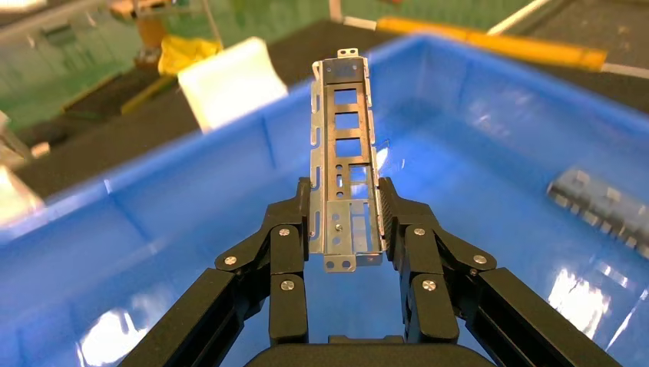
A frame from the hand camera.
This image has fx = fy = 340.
How do the spot at [610, 25] and the spot at [259, 49] compare, which is closer to the camera? Tell me briefly.
=> The spot at [259, 49] is in front.
How do the spot at [577, 348] and the spot at [256, 271] compare, which is closer to the camera? Tell me briefly.
=> The spot at [577, 348] is in front.
How do the spot at [585, 279] and the spot at [470, 90] compare, which is closer to the camera? Tell me briefly.
=> The spot at [585, 279] is in front.
What's the depth to the spot at [34, 285]? Tell me briefly.
=> Around 23.3 centimeters.
how far the spot at [34, 285] from the spot at [259, 49]
Tell me briefly.
=> Close to 32.0 centimeters.
Judging from the image, how far is the spot at [256, 271] from the spot at [470, 90]? Tell me briefly.
=> It comes to 29.9 centimeters.
